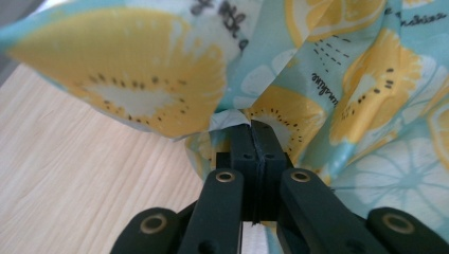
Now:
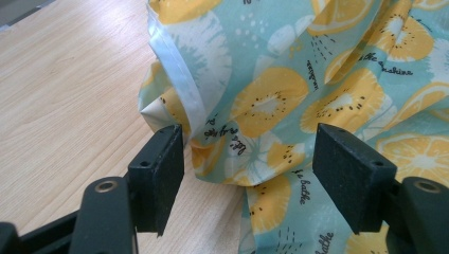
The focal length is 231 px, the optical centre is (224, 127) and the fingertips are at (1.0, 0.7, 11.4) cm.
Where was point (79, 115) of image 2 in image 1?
[70, 174]
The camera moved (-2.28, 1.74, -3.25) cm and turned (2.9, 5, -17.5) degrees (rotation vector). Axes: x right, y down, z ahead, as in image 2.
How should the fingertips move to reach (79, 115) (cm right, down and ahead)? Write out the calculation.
In image 1: (70, 174)
Lens distortion: small
With the camera's turn undone = (70, 174) rotated by (-2.9, -5, 17.5) degrees = (28, 134)
Parallax in x = 28 - 79 = -51 px
Pixels from centre = 28 - 224 = -196 px
Depth = (focal length * move right - pixels from centre * move ahead) / parallax = (231 * (-2.28) - (-196) * (-3.25)) / (-51) = (-526.68 - 637) / (-51) = -1163.68 / (-51) = 22.8 cm
Right of the camera: about -14.5 cm
Down from the camera: about -1.1 cm
From the fingertips = (right, down, depth) - fingertips = (-14.5, -1.1, 22.8) - (1.0, 0.7, 11.4) = (-15.5, -1.8, 11.4) cm
Would closing now pinch that exact spot? no
